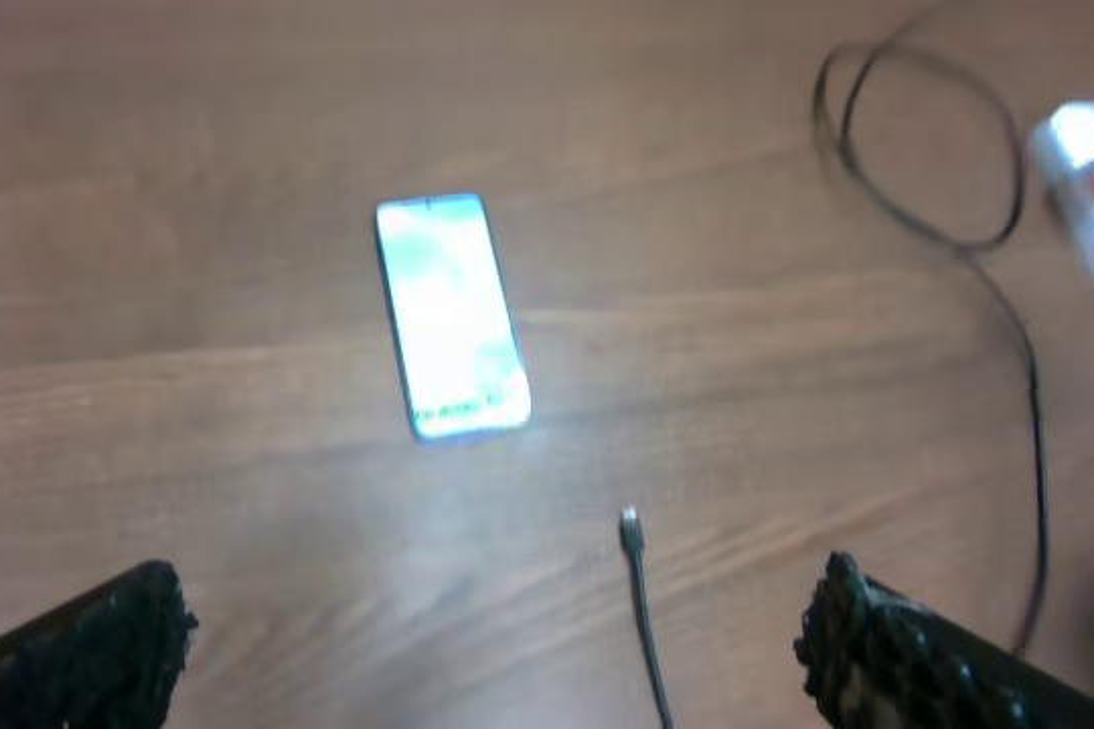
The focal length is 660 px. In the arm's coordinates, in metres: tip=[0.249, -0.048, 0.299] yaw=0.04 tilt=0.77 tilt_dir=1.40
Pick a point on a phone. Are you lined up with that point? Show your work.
Phone: pixel (458, 353)
Spot straight below the gripper: (400, 572)
Offset right in the image: about 0.029 m
Offset up in the image: about 0.134 m
Image right, in the arm's axes = (cos(yaw), sin(yaw)) = (cos(0.04), sin(0.04)) = (0.999, 0.040)
Image up, in the arm's axes = (-sin(yaw), cos(yaw)) = (-0.040, 0.999)
Move = offset right * image right + offset up * image up = 0.029 * (0.999, 0.040) + 0.134 * (-0.040, 0.999) = (0.024, 0.135) m
New position = tip + move = (0.249, -0.048) + (0.024, 0.135) = (0.273, 0.087) m
Distance to move = sqrt(0.024^2 + 0.135^2) = 0.137 m
Lined up (within 0.02 m)? 0.137 >= 0.02, so no
